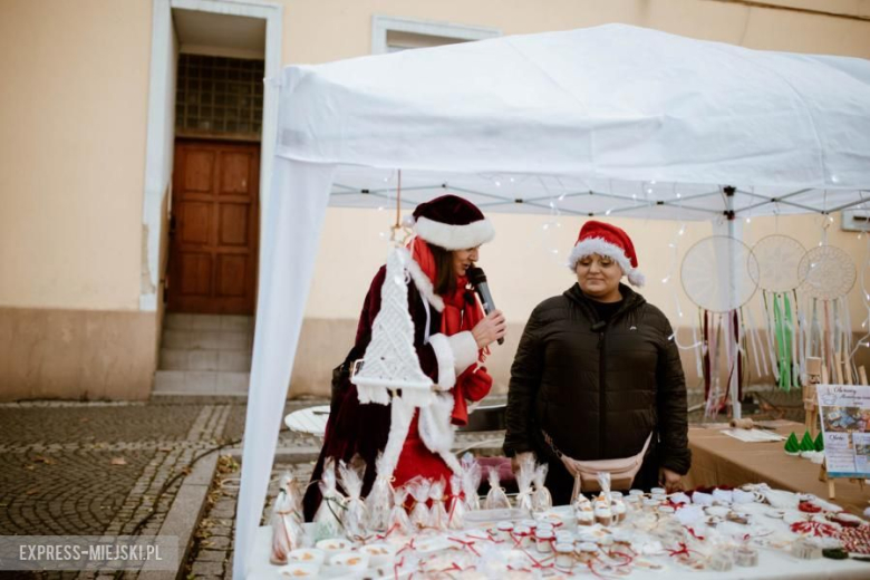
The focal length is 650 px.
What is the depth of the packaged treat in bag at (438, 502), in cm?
202.1
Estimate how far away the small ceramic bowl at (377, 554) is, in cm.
178.4
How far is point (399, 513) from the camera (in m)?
1.972
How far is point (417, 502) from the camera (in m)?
2.028
